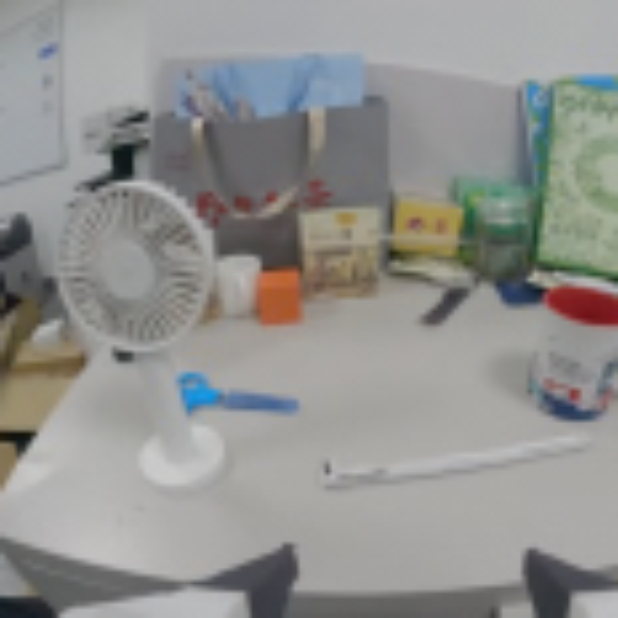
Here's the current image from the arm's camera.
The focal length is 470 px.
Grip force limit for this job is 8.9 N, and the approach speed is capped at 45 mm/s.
Q: When you look at this photo, can you tell me which of the two, the spot at column 290, row 242 or the spot at column 530, row 423, is positioned farther away from the camera that took it?
A: the spot at column 290, row 242
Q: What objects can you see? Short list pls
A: White fan, blue scissors, white stick-like object, red-lined cup, orange cube, small white cup, grey bag, green jar, boxes or packets
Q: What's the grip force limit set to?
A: The grip force limit is 8.9 N.
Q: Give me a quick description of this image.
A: A blurry view of a cluttered desk with a small white fan, blue scissors, a long white stick-like object and a cup up front, and a grey bag and various small items behind, with gripper jaws at the bottom edge.
Q: From where this photo was taken, how far away is the spot at column 594, row 556?
A: 225 millimetres
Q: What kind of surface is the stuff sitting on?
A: It's sitting on a light grey or off-white desktop.
